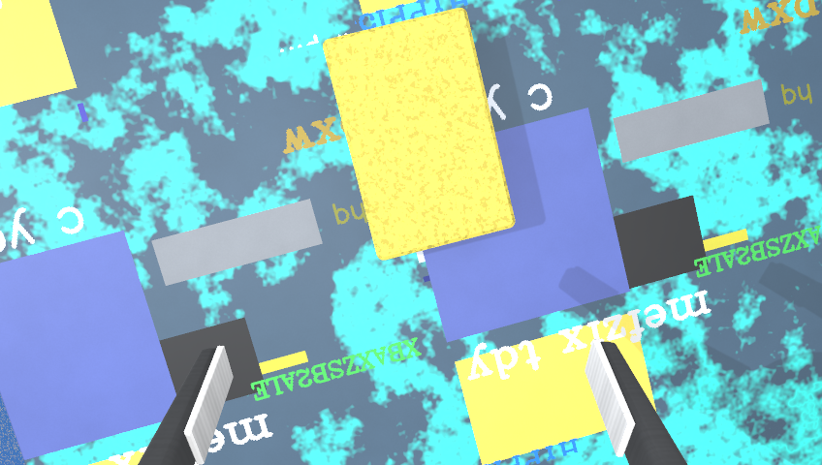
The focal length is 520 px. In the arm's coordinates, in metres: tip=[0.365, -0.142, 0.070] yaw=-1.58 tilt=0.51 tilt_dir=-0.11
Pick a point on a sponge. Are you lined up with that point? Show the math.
Sponge: at (420, 133)
Spot straight below the gripper: (393, 269)
Error right in the image ≈ 0.014 m
Error up in the image ≈ 0.070 m
Image right, in the arm's axes = (cos(yaw), sin(yaw)) = (cos(-1.58), sin(-1.58)) = (-0.009, -1.000)
Image up, in the arm's axes = (-sin(yaw), cos(yaw)) = (1.000, -0.009)
Move = error right × image right + error up × image up = 0.014 × (-0.009, -1.000) + 0.070 × (1.000, -0.009) = (0.070, -0.015) m
Target = tip + move = (0.365, -0.142) + (0.070, -0.015) = (0.435, -0.157) m
Distance to move = √(0.070² + (-0.015)²) = 0.072 m
Lined up (within 0.02 m)? 0.072 ≥ 0.02, so no
